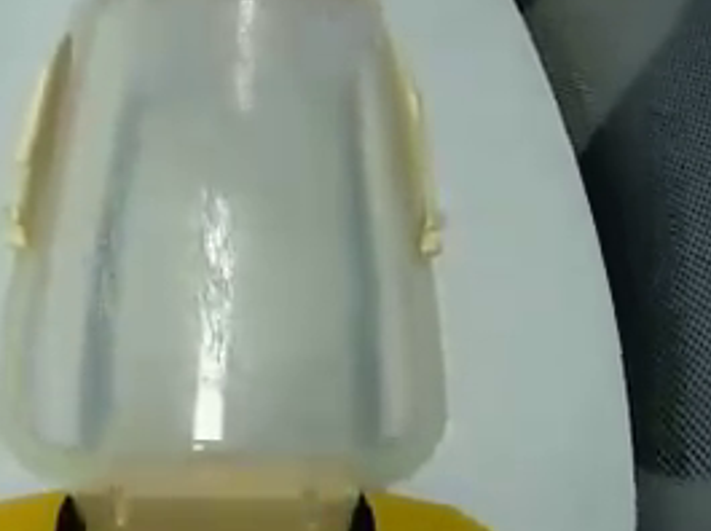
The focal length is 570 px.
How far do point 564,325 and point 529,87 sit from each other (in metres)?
0.14

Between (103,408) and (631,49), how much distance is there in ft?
1.15

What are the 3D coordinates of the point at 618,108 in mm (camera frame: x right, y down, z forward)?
(171, -94, 324)

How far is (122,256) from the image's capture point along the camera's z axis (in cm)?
19.0

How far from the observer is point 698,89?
0.27 metres

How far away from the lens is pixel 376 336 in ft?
0.65

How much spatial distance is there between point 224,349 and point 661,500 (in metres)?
0.21

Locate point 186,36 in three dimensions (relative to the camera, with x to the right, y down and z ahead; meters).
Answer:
(-0.063, -0.089, 0.201)

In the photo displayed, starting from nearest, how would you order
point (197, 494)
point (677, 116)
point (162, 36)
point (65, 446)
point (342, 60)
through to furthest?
point (197, 494) → point (65, 446) → point (162, 36) → point (342, 60) → point (677, 116)

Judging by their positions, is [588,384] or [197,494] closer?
[197,494]

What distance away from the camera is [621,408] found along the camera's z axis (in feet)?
0.77

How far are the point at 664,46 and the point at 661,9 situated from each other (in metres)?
0.03

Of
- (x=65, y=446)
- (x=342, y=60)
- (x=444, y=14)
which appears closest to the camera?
(x=65, y=446)

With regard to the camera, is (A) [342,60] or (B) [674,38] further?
(B) [674,38]

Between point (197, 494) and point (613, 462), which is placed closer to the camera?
point (197, 494)

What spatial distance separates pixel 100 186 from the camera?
7.59 inches

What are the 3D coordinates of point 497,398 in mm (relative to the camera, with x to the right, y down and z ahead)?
(60, 54, 226)

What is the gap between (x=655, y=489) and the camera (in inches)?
9.12

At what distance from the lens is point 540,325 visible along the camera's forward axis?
9.56 inches

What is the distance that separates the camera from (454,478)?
209mm

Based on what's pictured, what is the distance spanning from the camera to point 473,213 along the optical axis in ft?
0.85

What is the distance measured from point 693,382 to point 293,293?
200 millimetres

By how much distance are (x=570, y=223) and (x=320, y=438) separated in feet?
0.55
